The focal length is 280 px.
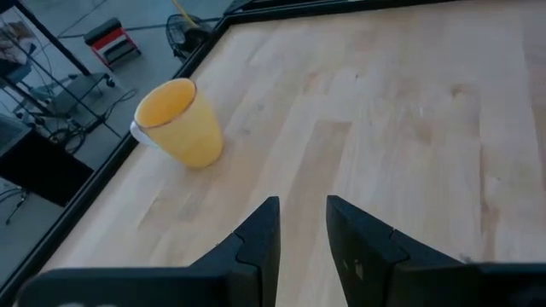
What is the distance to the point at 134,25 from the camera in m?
3.711

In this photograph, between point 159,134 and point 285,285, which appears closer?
point 285,285

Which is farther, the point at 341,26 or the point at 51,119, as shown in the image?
the point at 51,119

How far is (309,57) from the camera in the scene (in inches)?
18.95

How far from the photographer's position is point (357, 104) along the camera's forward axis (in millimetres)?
381

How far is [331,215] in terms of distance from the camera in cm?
9.8

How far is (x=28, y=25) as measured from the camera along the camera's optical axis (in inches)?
106.42

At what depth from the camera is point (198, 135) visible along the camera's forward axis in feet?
1.121

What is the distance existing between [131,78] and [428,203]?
3.036m

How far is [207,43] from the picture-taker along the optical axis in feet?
1.982

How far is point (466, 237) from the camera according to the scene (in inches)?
9.57

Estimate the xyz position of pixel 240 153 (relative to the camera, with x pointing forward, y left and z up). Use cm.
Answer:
(39.2, 5.0, 0.5)

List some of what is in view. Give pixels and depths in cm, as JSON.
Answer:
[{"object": "orange cup", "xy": [177, 121], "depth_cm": 31.2}]

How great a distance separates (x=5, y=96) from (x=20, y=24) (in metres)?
0.729

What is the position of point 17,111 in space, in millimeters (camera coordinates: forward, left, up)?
(2734, 2578, 452)

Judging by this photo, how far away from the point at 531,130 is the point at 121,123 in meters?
2.542

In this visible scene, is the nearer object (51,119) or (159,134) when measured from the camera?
(159,134)

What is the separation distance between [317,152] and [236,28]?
43.5 centimetres
